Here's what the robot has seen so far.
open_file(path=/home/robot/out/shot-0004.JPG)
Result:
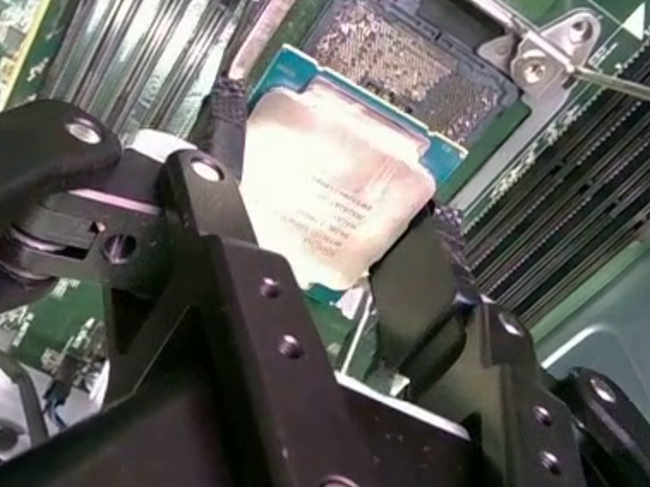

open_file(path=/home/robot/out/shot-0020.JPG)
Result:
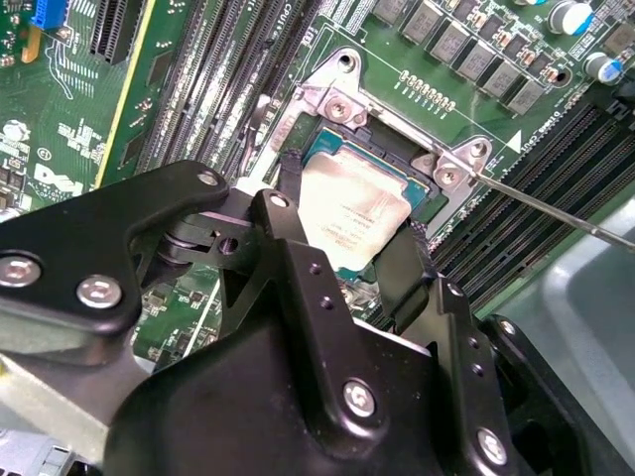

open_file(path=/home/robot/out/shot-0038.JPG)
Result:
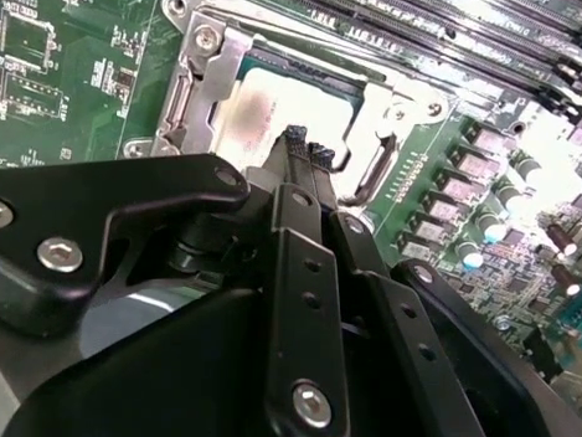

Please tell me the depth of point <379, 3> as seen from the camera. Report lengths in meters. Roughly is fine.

Approx. 0.15 m

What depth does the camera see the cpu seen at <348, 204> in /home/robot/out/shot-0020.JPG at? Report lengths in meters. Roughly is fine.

Approx. 0.14 m

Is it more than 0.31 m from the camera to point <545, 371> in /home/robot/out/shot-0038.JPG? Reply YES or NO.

NO

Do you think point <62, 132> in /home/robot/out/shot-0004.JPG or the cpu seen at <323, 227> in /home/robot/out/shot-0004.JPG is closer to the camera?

Point <62, 132> in /home/robot/out/shot-0004.JPG

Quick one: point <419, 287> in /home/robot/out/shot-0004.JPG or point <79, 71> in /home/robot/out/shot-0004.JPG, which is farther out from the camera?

Point <79, 71> in /home/robot/out/shot-0004.JPG

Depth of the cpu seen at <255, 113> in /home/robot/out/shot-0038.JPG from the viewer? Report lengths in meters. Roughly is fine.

Approx. 0.17 m

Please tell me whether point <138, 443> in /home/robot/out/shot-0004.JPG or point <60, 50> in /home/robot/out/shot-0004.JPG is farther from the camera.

Point <60, 50> in /home/robot/out/shot-0004.JPG

